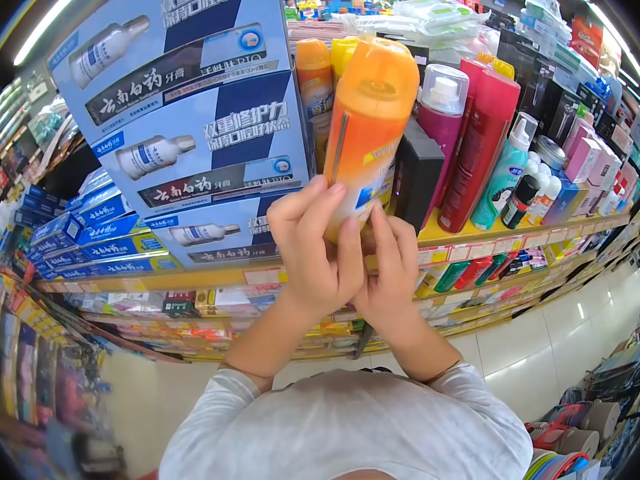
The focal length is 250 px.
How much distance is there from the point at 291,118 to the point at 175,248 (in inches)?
10.47

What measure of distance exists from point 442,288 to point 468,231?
259mm

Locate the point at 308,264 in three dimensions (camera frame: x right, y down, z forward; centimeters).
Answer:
(-0.8, 1.9, 18.9)

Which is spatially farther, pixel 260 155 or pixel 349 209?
pixel 260 155

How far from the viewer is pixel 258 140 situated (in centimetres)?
21.5

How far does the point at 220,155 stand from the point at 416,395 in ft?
1.203

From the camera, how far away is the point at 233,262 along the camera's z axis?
1.213ft

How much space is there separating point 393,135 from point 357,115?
3.2 cm

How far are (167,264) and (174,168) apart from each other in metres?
0.207

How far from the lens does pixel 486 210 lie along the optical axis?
1.120 ft

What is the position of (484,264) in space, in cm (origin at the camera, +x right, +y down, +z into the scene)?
(38.7, 5.5, 48.2)

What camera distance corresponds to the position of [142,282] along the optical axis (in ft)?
1.268

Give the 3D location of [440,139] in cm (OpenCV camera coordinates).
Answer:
(13.7, -11.5, 23.9)

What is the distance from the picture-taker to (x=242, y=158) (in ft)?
0.752

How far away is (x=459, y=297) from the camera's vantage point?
0.596m

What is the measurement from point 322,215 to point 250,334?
237mm

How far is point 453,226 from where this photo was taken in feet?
1.172

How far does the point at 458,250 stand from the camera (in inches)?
14.65

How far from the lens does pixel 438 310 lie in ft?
2.439
